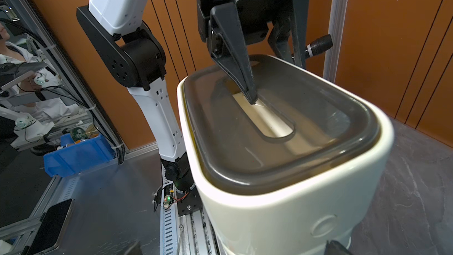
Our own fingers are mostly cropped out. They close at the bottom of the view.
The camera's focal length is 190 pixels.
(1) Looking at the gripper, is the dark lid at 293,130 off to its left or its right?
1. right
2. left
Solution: 1
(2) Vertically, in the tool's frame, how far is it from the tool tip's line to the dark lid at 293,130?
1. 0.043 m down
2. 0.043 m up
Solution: 2
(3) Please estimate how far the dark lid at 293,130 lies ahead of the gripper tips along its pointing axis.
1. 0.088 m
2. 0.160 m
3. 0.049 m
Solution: 3
